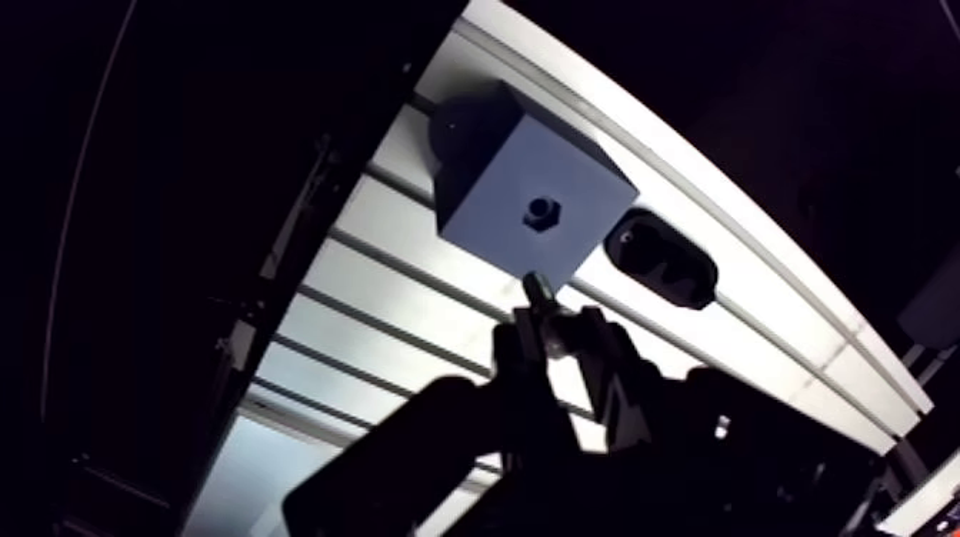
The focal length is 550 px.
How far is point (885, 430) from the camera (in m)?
0.555
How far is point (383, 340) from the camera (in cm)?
39.3
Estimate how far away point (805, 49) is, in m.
1.163
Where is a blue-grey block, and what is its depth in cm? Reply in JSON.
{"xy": [525, 169], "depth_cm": 25.4}
